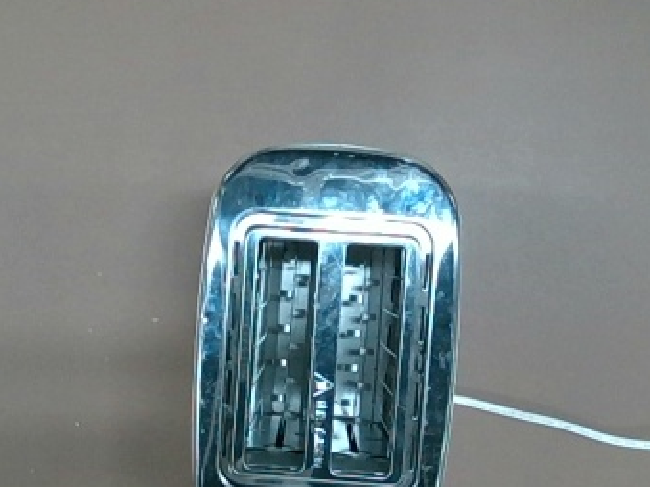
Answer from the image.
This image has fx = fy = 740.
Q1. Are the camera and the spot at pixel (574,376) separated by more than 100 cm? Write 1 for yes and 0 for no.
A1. 0

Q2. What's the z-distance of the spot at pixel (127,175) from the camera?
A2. Maybe 61.7 cm.

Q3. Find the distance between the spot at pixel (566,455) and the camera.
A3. About 61.8 cm.

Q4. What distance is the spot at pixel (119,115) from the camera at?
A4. 61.8 cm or so.

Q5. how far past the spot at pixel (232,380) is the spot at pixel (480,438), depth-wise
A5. The spot at pixel (480,438) sits 17.6 cm further back.

